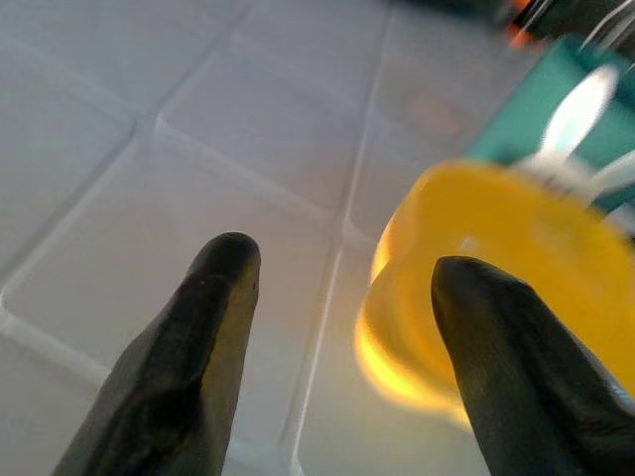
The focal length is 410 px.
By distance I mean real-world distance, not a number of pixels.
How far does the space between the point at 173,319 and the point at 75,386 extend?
0.08 metres

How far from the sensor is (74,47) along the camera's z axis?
0.21m

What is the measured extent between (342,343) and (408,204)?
6.1 cm

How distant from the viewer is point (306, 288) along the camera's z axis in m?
0.17

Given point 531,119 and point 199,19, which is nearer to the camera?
point 531,119

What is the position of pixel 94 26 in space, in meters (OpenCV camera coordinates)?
(-0.128, -0.119, 0.230)

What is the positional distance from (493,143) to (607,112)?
0.215 feet

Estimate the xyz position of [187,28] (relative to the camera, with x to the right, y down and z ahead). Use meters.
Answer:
(-0.085, -0.133, 0.259)

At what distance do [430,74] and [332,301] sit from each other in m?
0.25

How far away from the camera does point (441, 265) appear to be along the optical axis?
0.10 m

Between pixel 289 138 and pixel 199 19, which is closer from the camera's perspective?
pixel 289 138

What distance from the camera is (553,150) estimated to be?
0.19m

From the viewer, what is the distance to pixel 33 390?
0.389 feet

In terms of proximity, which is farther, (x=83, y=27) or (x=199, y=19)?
(x=199, y=19)

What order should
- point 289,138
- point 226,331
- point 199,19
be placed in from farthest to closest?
point 199,19
point 289,138
point 226,331

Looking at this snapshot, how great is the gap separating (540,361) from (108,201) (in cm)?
16.2

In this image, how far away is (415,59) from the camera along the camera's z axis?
346 millimetres

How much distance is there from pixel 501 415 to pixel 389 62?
0.31 m

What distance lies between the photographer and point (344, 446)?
0.14 meters

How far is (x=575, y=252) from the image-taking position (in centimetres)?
16.2

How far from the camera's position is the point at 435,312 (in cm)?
10.2

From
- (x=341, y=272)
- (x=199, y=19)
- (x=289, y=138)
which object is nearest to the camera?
(x=341, y=272)

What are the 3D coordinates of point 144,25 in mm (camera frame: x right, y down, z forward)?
(-107, -129, 247)
